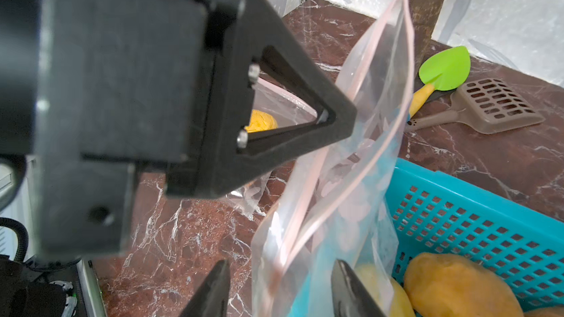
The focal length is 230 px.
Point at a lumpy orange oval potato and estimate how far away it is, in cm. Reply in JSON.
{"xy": [462, 299], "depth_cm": 20.2}
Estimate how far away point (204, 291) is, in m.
0.07
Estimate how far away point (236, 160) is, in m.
0.08
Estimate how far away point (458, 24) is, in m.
0.45
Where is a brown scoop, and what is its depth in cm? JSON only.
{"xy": [487, 107], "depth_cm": 34.8}
